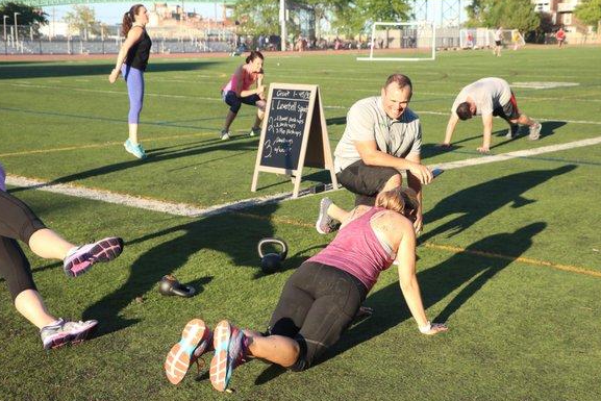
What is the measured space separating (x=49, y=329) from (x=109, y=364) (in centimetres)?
39

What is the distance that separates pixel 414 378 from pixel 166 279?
1.96m

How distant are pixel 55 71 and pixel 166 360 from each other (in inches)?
1373

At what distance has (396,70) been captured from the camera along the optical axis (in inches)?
1420

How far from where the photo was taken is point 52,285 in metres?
5.88

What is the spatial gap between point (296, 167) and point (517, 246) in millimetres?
3124

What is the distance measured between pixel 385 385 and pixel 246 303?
4.97ft

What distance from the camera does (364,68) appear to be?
126 feet

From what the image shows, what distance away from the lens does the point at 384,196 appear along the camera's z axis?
496 centimetres

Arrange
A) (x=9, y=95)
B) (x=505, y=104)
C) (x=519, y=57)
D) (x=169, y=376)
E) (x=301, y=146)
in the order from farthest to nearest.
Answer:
(x=519, y=57) → (x=9, y=95) → (x=505, y=104) → (x=301, y=146) → (x=169, y=376)

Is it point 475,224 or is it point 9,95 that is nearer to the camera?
point 475,224

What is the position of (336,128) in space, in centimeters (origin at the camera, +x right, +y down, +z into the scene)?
(64, -126, 1486)

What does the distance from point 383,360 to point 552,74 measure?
93.3 ft

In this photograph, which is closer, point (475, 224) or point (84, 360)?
point (84, 360)

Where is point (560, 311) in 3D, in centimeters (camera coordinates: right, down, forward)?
(165, 71, 538)

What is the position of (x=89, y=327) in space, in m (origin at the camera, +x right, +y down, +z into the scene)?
(-1.18, 0.71, 4.76)

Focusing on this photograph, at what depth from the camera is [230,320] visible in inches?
205

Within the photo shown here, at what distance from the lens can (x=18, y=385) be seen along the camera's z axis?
4271 mm

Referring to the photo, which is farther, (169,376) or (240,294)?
(240,294)

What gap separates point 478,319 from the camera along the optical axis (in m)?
5.27

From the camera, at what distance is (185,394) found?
419cm

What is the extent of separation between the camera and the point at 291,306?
4623 millimetres

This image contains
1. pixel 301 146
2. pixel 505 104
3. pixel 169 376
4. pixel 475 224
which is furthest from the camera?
pixel 505 104
